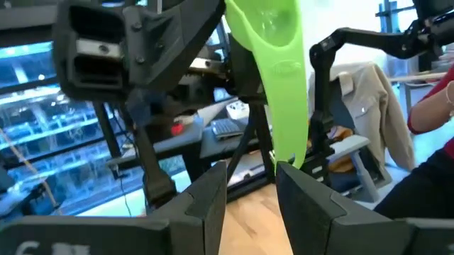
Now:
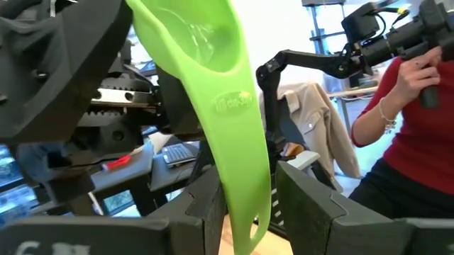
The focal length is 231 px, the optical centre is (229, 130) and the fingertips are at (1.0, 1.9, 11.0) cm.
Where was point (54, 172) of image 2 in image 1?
[152, 118]
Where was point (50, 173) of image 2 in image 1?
[149, 118]
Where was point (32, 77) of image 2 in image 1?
[155, 47]
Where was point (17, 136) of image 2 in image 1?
[148, 85]
